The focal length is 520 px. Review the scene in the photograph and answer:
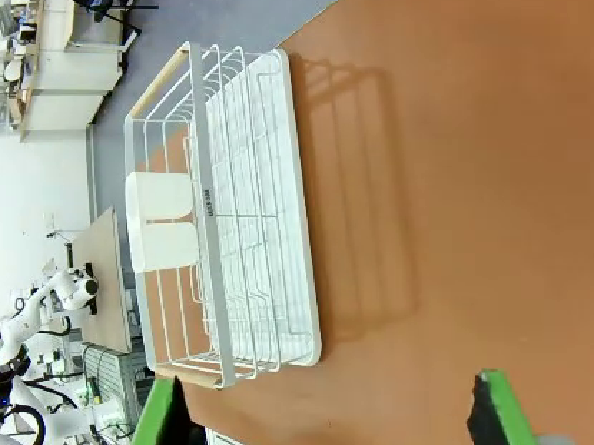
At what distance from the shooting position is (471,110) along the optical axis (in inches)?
17.25

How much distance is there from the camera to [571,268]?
1.179ft

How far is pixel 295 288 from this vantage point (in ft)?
2.16

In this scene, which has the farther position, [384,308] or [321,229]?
[321,229]

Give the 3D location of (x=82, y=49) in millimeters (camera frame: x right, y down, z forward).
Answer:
(-1750, -1419, 3825)

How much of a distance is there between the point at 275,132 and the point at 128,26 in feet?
12.86

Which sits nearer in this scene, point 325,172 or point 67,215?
point 325,172

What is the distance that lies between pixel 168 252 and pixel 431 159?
0.47 m

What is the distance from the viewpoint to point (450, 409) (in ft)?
1.50

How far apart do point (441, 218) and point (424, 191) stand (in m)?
0.03

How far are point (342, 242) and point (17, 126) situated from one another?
467.9 cm

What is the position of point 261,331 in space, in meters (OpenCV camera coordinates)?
(-0.053, 0.158, 0.746)

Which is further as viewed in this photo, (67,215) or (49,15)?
(67,215)

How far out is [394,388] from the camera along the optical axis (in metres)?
0.52

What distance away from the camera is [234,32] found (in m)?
2.65

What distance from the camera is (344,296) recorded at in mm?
588

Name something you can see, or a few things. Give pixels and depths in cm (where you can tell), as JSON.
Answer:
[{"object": "table", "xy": [495, 196], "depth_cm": 42.0}, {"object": "rack", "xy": [231, 232]}]

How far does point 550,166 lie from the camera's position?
1.232 feet
